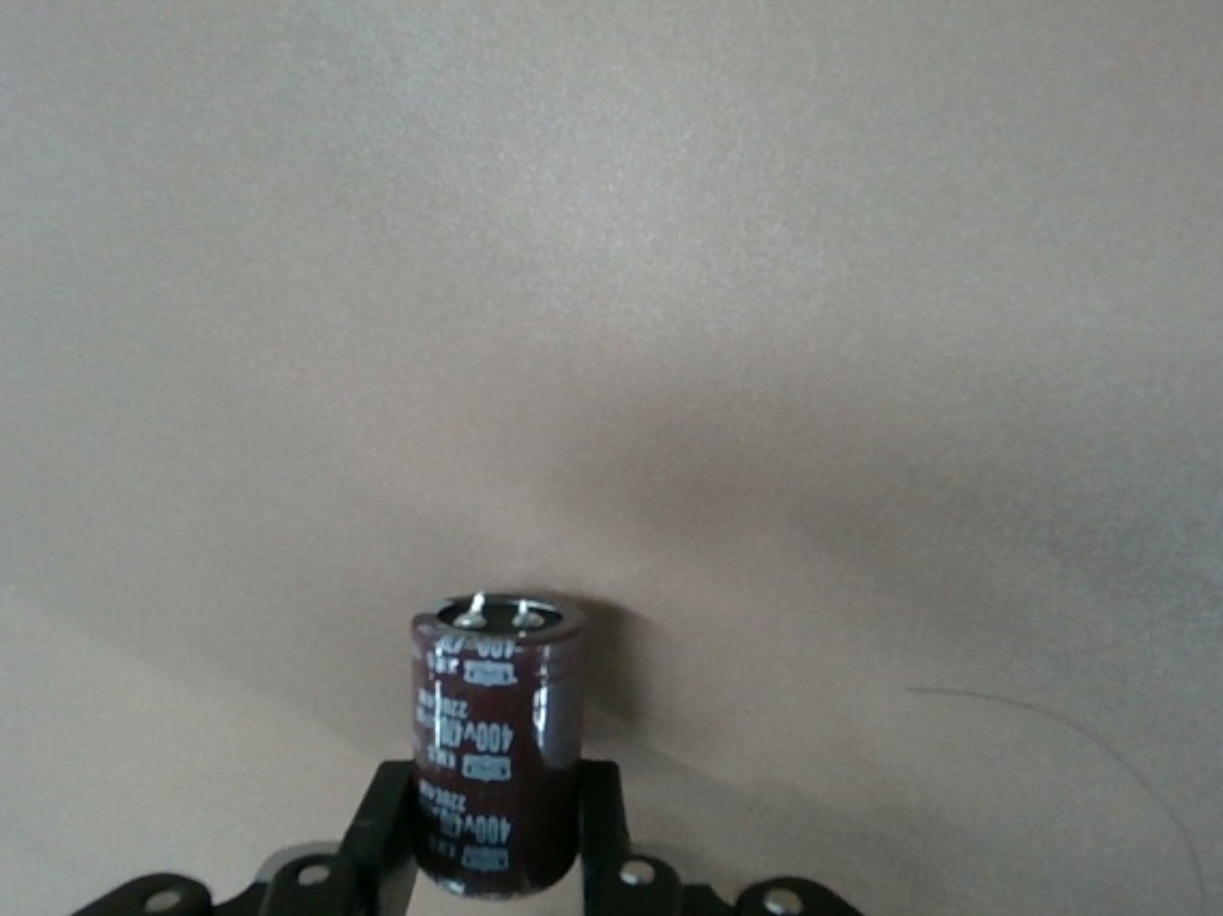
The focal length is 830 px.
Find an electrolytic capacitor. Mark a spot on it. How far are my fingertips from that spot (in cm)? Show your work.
Where the fingertips would meet: pixel (495, 838), depth ≈ 16.4 cm
Electrolytic capacitor: pixel (494, 743), depth ≈ 13.6 cm
Forward = object depth - fingertip depth = 13.6 - 16.4 = -2.8 cm
Right of the fingertips ≈ 0.2 cm
Down from the fingertips ≈ -2.6 cm
Distance = sqrt(forward^2 + right^2 + down^2) = sqrt((-2.8)^2 + 0.2^2 + (-2.6)^2) = 3.8 cm
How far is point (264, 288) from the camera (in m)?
0.169
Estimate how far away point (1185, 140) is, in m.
0.122
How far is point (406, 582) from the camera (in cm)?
17.4
